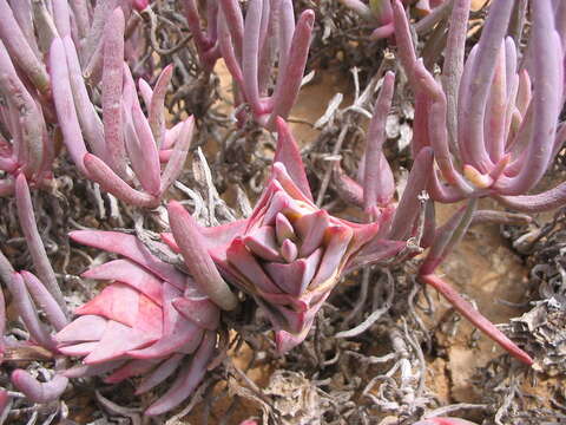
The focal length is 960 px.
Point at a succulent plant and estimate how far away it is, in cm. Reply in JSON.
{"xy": [142, 322], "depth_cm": 23.7}
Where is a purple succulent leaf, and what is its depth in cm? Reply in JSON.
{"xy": [113, 91], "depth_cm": 24.9}
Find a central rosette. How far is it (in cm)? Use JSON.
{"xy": [290, 255], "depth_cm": 22.0}
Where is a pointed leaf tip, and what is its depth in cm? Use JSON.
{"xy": [290, 157], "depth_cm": 24.1}
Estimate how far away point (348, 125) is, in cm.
30.5
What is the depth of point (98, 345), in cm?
23.2
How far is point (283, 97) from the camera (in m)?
0.27
